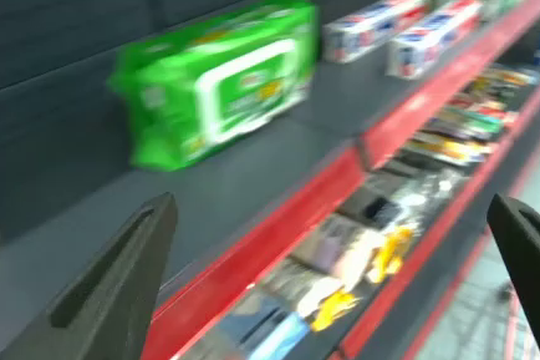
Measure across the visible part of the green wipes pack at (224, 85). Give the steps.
Actual size ≈ 11.4 cm
Endpoints: (201, 18), (242, 136)
Size in pixels = √((242 - 201)² + (136 - 18)²) = 125 px
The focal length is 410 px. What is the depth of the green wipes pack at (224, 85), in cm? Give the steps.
Distance = focal length · actual size / size in pixels = 410 · 11.4 / 125 = 37.4 cm
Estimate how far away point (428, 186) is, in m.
0.93
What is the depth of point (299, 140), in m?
0.41
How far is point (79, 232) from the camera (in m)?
0.34
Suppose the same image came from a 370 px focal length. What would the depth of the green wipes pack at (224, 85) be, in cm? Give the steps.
Distance = focal length · actual size / size in pixels = 370 · 11.4 / 125 = 33.7 cm
